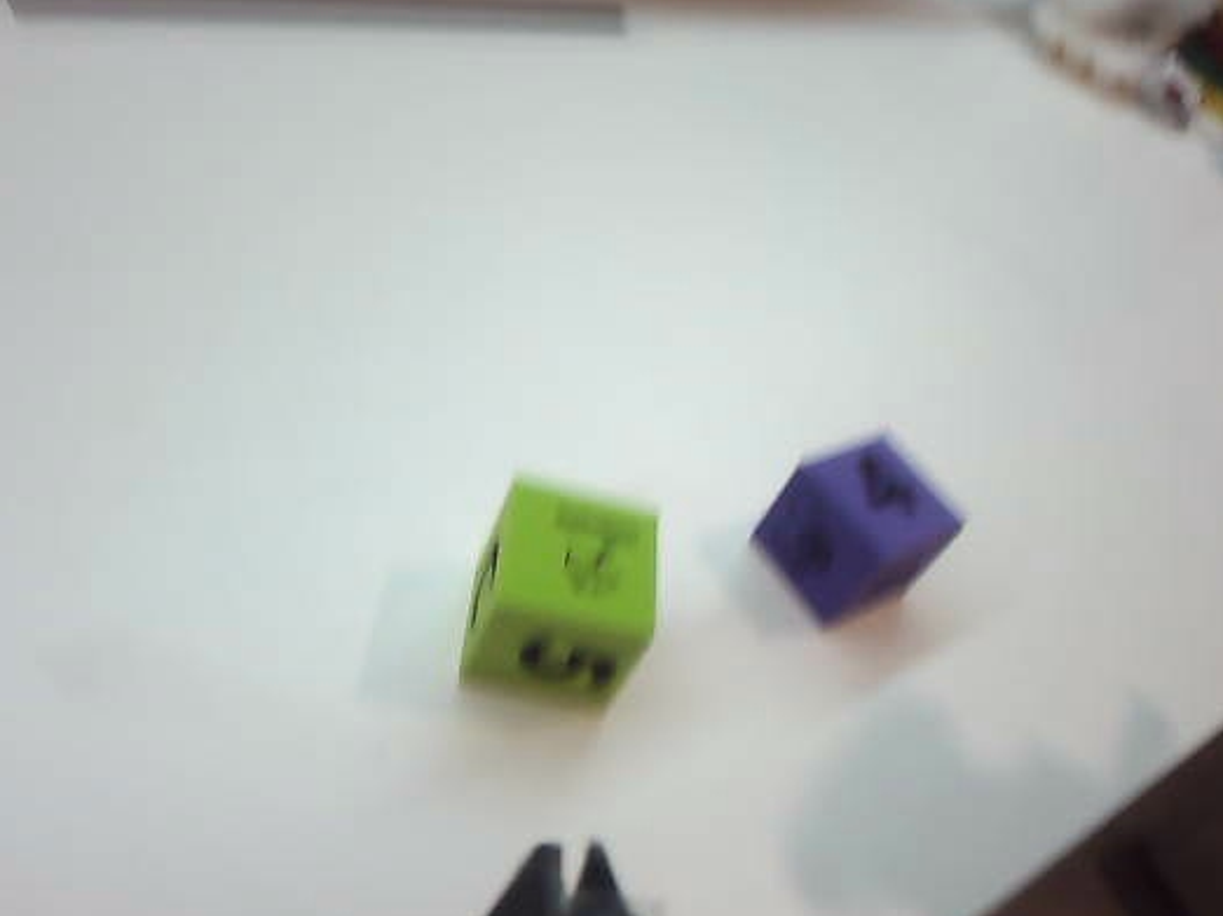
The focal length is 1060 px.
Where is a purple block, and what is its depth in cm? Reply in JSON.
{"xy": [853, 528], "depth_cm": 38.8}
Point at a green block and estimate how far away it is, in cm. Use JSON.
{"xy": [568, 570], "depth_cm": 32.3}
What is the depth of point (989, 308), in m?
0.650
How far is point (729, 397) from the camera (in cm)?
49.8
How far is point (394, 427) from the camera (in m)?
0.411
